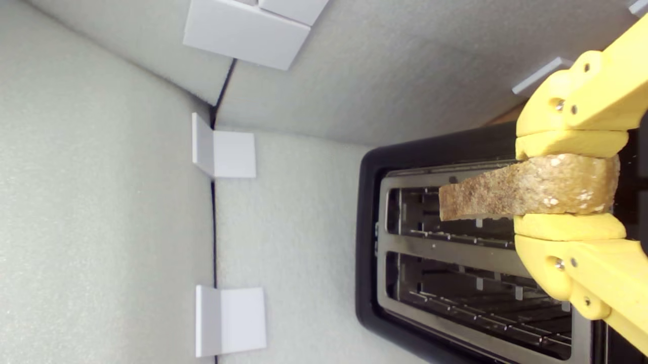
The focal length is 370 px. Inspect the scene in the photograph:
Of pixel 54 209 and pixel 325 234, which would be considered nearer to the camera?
pixel 54 209

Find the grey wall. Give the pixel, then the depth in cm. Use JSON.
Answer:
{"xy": [101, 227], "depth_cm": 32.0}

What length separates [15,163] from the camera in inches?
10.91

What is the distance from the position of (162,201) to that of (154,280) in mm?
84

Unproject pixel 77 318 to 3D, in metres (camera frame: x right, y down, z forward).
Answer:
(-0.171, 0.094, 0.278)

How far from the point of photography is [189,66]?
1.451 ft

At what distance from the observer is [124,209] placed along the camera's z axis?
1.143ft

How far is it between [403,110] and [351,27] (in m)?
0.192

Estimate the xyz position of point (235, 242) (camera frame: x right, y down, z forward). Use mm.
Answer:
(-103, 70, 501)

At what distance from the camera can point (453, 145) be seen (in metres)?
0.377

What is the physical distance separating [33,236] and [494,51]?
504 mm

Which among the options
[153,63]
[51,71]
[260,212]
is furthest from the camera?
[260,212]

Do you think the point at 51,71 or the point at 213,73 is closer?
the point at 51,71

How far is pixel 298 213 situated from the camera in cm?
55.4

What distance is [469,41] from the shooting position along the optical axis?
17.51 inches

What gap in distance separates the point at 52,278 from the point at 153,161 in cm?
16.2

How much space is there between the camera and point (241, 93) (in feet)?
1.635

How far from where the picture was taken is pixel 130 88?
1.316 ft
